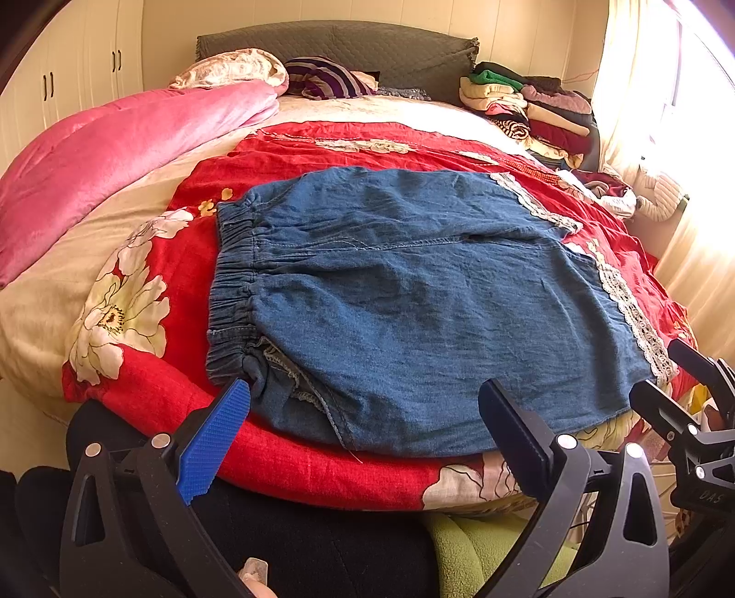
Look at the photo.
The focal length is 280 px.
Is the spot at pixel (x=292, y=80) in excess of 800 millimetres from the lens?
Yes.
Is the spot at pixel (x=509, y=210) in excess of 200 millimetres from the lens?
Yes.
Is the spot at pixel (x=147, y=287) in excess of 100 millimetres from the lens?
Yes.
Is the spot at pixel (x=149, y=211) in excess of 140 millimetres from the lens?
Yes.
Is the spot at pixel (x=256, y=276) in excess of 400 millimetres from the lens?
No.
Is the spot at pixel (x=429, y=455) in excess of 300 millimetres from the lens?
No.
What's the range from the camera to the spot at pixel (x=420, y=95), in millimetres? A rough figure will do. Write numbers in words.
One thousand five hundred thirty millimetres.
